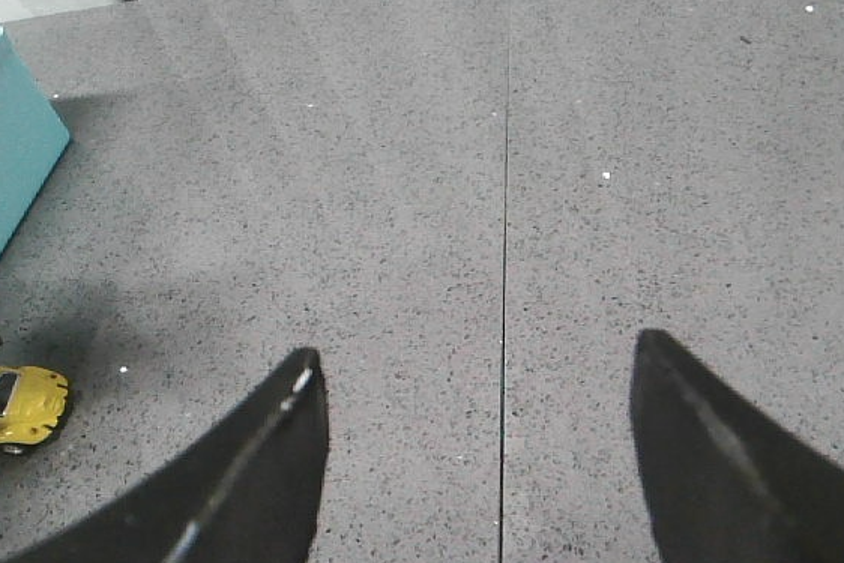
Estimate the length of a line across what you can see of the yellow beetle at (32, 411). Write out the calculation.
True span ≈ 4.2 cm
Opposite edges: (32, 367), (32, 445)
Span in pixels = 445 − 367 = 78 px
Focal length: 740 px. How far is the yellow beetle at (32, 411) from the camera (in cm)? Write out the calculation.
Depth = focal length × true span / span in pixels = 740 × 4.2 / 78 = 39.8 cm
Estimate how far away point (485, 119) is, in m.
0.52
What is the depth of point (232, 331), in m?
0.43
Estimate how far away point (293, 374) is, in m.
0.10
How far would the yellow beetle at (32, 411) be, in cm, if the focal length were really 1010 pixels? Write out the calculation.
Depth = focal length × true span / span in pixels = 1010 × 4.2 / 78 = 54.4 cm
